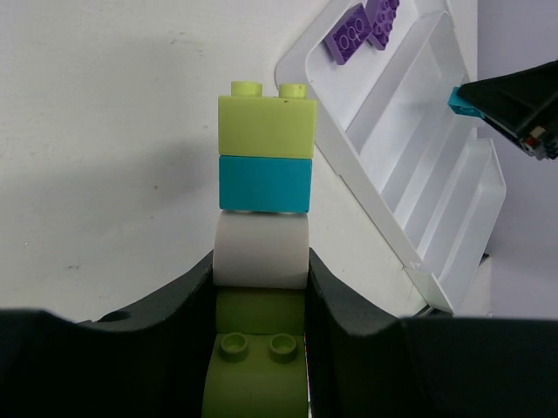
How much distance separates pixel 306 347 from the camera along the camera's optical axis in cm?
11.2

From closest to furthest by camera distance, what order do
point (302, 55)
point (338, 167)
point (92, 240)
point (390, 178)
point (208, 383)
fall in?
point (208, 383), point (92, 240), point (302, 55), point (338, 167), point (390, 178)

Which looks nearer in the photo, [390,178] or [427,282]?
[390,178]

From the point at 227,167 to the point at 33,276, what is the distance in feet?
0.586

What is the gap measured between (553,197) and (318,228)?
493 millimetres

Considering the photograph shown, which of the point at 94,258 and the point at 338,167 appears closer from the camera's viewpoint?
the point at 94,258

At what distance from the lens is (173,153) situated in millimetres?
262

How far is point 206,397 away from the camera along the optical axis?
9.4 cm

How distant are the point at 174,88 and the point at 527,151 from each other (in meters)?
0.332

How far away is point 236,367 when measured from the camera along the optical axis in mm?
100

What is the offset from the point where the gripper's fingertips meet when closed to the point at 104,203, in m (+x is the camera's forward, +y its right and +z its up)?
(0.085, -0.114, 0.023)

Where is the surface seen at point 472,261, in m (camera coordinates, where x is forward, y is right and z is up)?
(0.577, 0.331, -0.086)

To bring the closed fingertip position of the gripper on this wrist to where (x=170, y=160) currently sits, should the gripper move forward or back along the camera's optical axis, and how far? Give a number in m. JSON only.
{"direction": "forward", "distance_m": 0.112}

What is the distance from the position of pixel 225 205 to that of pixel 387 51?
0.391 metres

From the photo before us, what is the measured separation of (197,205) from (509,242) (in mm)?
659

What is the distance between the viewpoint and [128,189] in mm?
243

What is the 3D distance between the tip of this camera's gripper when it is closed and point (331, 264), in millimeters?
258

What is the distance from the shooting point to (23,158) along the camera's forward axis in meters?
0.203

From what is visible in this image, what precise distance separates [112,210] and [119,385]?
20.6 cm

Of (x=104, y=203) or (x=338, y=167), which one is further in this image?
(x=338, y=167)

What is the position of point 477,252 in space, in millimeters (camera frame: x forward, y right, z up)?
(583, 344, -71)

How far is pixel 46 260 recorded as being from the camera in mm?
216

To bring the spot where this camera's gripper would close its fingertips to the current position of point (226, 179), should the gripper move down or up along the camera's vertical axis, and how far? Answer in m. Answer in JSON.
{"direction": "up", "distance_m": 0.028}

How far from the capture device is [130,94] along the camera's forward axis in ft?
0.780

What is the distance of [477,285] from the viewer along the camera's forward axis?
681 mm

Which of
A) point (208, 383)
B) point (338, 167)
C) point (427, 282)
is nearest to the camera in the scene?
point (208, 383)

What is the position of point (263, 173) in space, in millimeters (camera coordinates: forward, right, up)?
(114, -5, 12)
